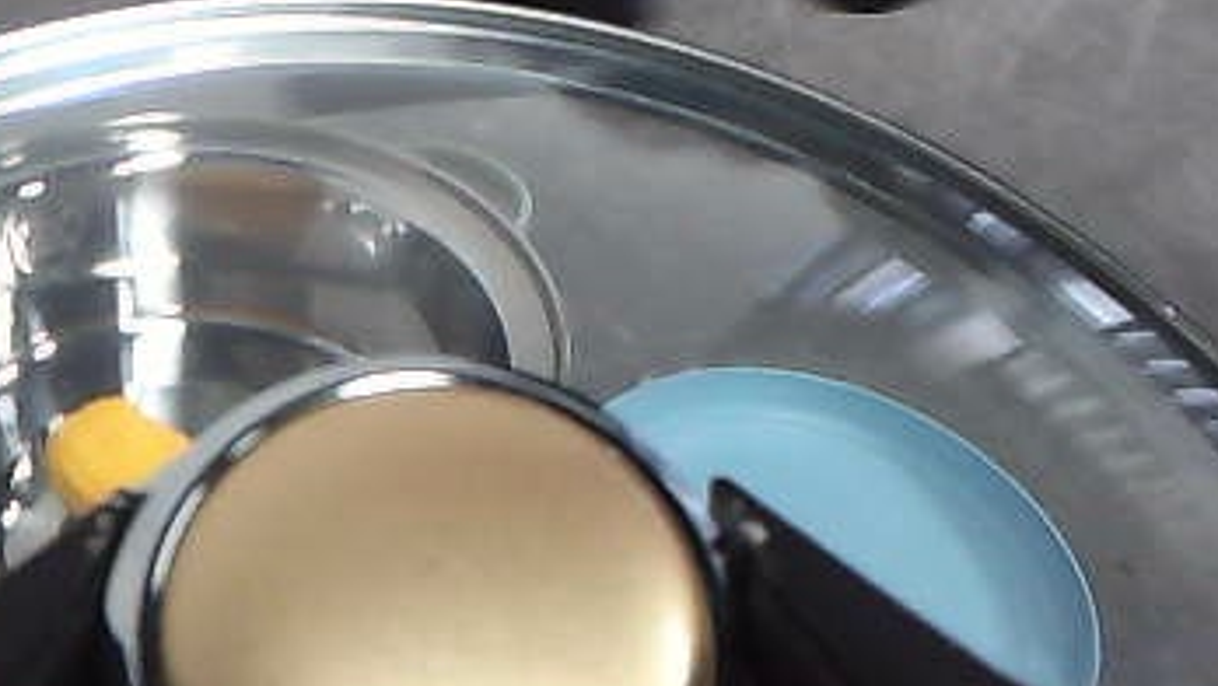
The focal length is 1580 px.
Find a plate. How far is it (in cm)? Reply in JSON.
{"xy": [845, 460], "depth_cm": 63.2}
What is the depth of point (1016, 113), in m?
0.85
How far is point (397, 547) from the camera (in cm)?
10.4
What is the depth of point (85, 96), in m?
0.30
